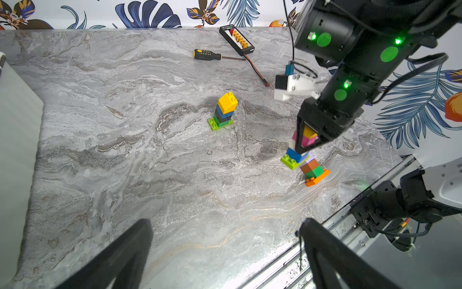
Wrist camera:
Assuming the lens faces north, is the green brick seen at x=318, y=171 east or west of the yellow brick seen at x=227, y=101?
Options: east | west
east

Which way would a fan aimed from the green brick seen at x=318, y=171 at the yellow brick seen at x=227, y=101 push the air, left or right as seen by the camera?
Options: left | right
left

